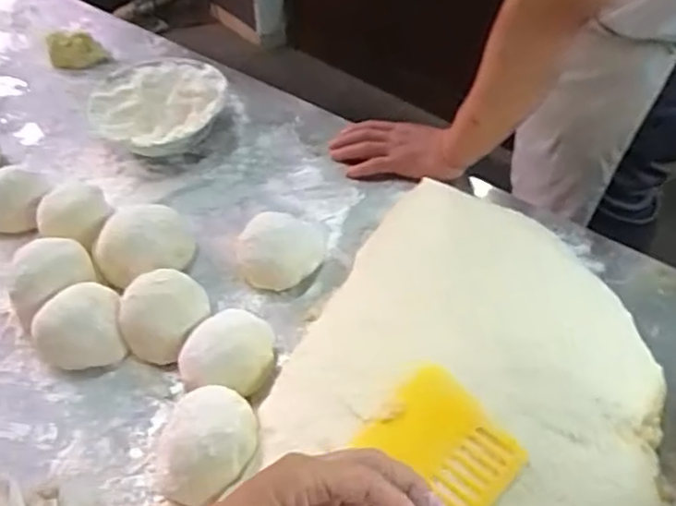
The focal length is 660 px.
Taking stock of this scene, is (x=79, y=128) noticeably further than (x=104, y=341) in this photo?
Yes

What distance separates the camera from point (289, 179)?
869mm

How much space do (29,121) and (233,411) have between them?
2.012ft

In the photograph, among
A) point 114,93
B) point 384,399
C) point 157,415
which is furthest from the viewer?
point 114,93

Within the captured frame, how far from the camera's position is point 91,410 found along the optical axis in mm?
658

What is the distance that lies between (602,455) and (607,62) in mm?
503

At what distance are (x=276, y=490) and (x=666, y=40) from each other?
70.5 cm

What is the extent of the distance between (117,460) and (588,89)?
72.7cm

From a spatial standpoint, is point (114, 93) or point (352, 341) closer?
point (352, 341)

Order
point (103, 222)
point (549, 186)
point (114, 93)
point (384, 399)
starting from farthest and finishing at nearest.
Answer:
point (549, 186) > point (114, 93) > point (103, 222) > point (384, 399)

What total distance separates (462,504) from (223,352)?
10.45 inches

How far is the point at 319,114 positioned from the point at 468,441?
55.4 cm

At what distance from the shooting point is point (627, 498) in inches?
21.93

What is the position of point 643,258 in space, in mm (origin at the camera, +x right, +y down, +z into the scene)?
(371, 6, 801)

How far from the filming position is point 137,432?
0.642 meters

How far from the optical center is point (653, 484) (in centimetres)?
57.7

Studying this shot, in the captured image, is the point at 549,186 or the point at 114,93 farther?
the point at 549,186

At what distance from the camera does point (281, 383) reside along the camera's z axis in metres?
0.641

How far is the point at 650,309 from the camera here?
738mm

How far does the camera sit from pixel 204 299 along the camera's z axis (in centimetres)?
70.6

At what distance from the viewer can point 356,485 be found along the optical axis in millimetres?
370

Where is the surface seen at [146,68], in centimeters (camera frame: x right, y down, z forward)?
(-27.0, -26.0, 93.0)

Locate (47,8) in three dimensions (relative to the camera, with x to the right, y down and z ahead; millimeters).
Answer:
(-513, -431, 1164)
